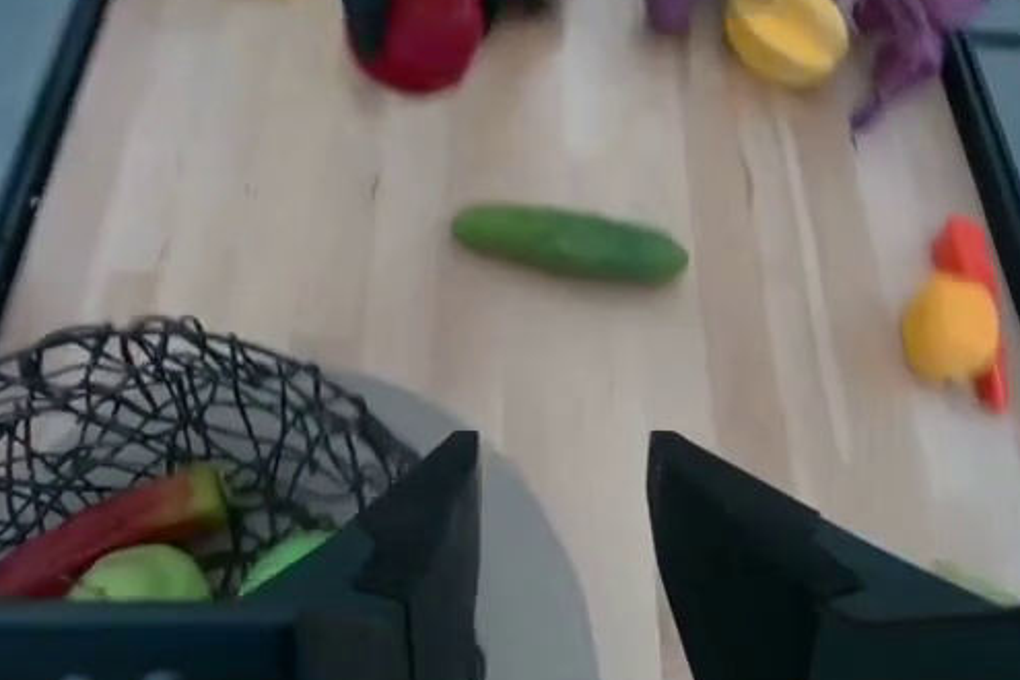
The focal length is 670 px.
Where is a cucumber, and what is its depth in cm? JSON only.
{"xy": [571, 242], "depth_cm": 45.0}
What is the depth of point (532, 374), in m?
0.45
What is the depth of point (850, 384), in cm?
46.0
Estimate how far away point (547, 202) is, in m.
0.50
